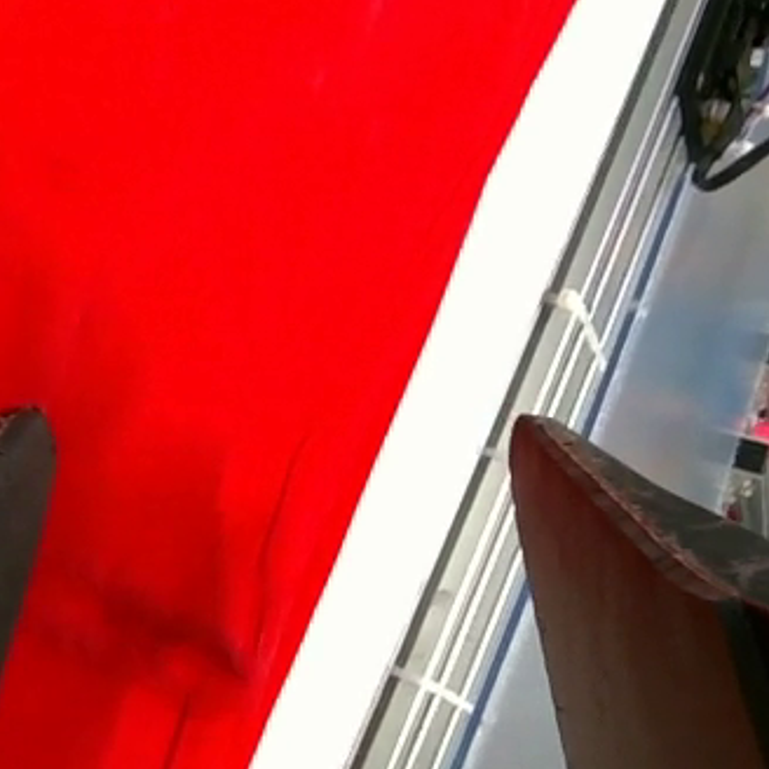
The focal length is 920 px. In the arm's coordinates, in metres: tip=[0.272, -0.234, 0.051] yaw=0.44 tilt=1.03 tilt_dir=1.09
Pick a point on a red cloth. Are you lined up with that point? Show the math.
Red cloth: pixel (45, 113)
Where the gripper would land if it went straight down: (116, 382)
Gap right in the image ≈ -0.012 m
Gap up in the image ≈ 0.050 m
Image right, in the arm's axes = (cos(yaw), sin(yaw)) = (cos(0.44), sin(0.44)) = (0.905, 0.426)
Image up, in the arm's axes = (-sin(yaw), cos(yaw)) = (-0.426, 0.905)
Move = gap right × image right + gap up × image up = -0.012 × (0.905, 0.426) + 0.050 × (-0.426, 0.905) = (-0.032, 0.040) m
Target = tip + move = (0.272, -0.234) + (-0.032, 0.040) = (0.240, -0.194) m
Distance to move = √((-0.032)² + 0.040²) = 0.051 m
Lined up (within 0.02 m)? 0.051 ≥ 0.02, so no
